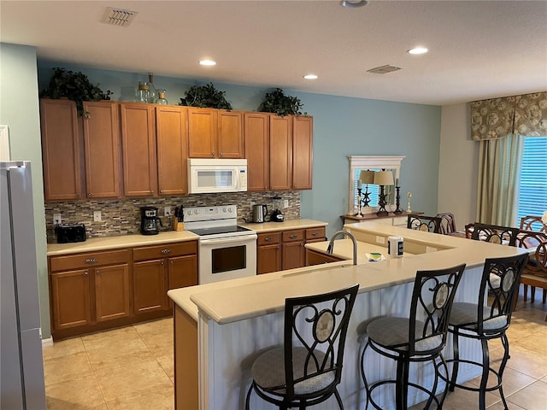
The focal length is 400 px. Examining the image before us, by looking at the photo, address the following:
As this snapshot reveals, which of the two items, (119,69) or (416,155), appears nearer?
(119,69)

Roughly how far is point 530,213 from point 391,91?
2.77 m

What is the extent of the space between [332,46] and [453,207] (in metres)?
4.73

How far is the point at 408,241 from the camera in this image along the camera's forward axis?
360 cm

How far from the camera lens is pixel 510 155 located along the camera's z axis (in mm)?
5988

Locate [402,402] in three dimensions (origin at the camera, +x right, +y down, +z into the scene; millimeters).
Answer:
(741, 1133, 2293)

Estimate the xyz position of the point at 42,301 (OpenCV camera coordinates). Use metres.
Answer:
(-2.05, 0.85, 3.55)

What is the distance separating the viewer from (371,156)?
245 inches

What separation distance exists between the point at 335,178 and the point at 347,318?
4.27m

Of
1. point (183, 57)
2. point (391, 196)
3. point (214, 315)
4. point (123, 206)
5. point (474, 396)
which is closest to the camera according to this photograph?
point (214, 315)

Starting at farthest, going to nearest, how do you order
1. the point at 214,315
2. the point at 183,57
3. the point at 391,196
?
the point at 391,196 > the point at 183,57 > the point at 214,315

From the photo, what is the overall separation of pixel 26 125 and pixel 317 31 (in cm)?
248

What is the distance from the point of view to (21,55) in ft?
10.7

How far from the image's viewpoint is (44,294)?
11.6 ft

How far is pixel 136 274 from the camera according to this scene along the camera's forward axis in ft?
13.1

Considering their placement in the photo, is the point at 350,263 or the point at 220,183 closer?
the point at 350,263

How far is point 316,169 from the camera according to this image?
5.77 metres

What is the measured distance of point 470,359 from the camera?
3.03 meters

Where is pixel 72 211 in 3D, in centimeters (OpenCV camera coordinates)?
(-207, 7, 412)

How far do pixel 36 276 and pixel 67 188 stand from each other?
2.00 m

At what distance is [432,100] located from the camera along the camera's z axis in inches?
249

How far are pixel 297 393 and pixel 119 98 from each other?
3634 millimetres

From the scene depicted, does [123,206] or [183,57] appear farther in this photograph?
[123,206]
